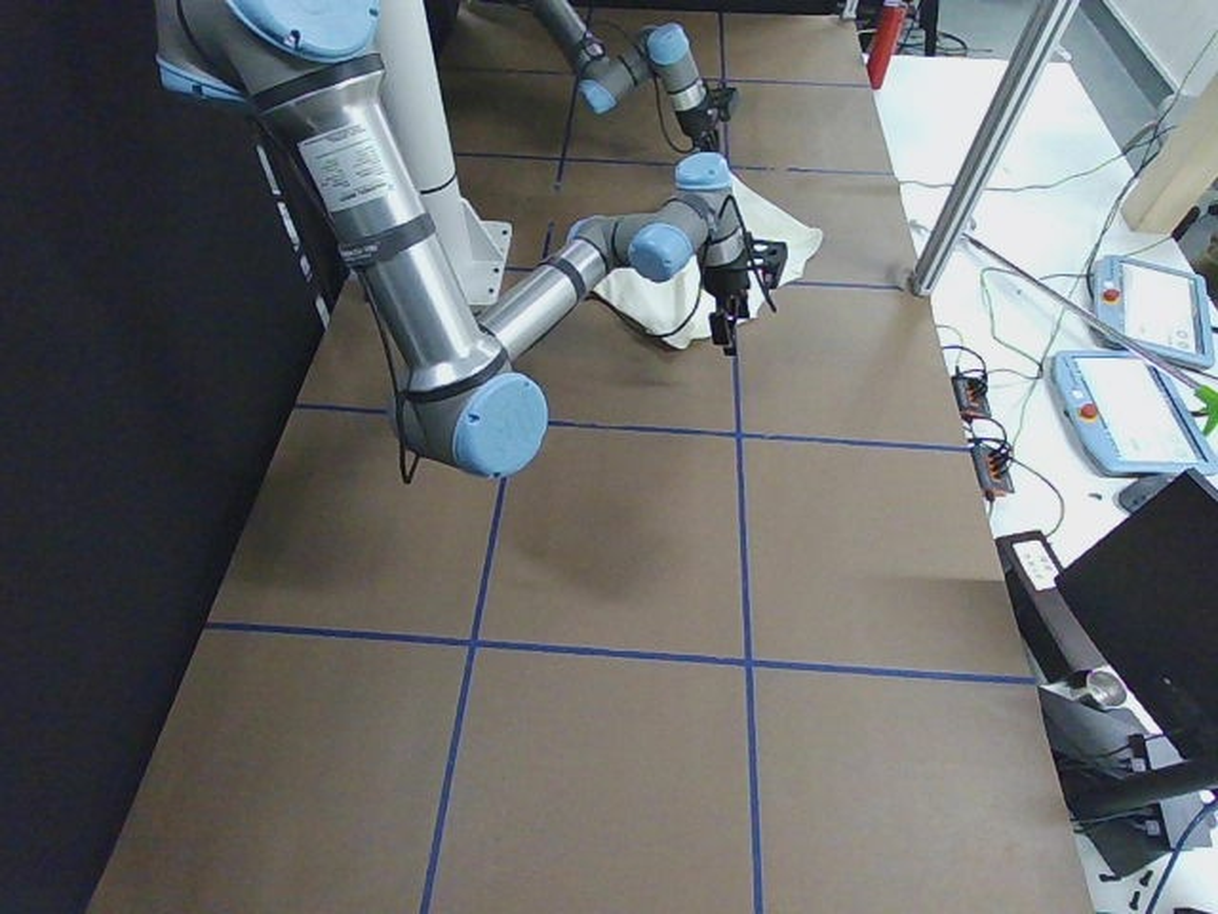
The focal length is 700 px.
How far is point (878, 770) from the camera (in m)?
0.93
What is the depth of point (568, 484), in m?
1.18
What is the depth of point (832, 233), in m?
1.55
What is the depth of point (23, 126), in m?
0.70
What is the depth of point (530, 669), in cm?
100.0
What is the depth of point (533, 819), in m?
0.89
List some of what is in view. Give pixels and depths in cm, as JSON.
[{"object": "red fire extinguisher", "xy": [889, 33], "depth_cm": 196.8}, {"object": "black monitor", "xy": [1150, 587], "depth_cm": 86.0}, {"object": "metal cup", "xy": [1108, 688], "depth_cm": 106.2}, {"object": "wooden board", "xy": [1182, 176], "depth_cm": 160.0}, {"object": "metal reacher grabber tool", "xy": [1205, 408], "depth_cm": 132.9}]
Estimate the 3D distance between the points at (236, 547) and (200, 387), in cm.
25.7
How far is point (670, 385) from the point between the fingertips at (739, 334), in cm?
16.5
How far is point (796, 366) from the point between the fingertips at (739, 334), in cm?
18.3
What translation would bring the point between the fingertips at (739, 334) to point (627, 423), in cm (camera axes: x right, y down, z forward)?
-19.2, 15.2, 4.3
